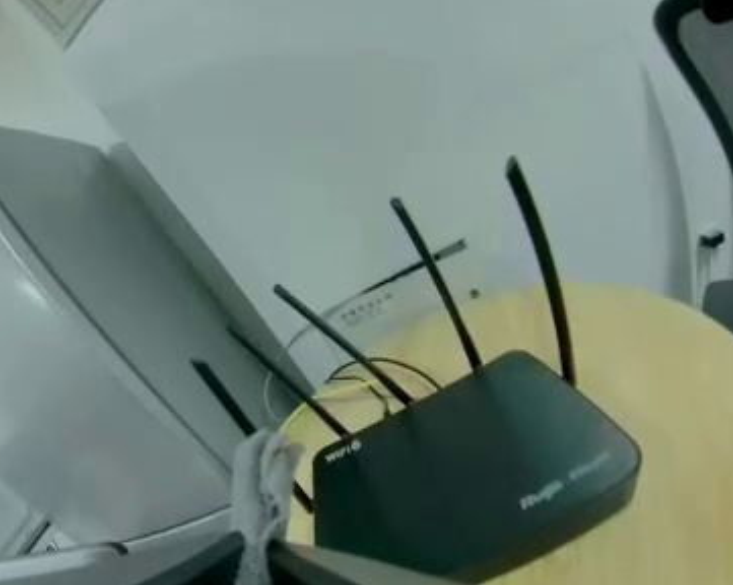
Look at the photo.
**Question:** Where along the depth axis is the small pale grey cloth, counting from the camera?
**Answer:** 8.1 cm

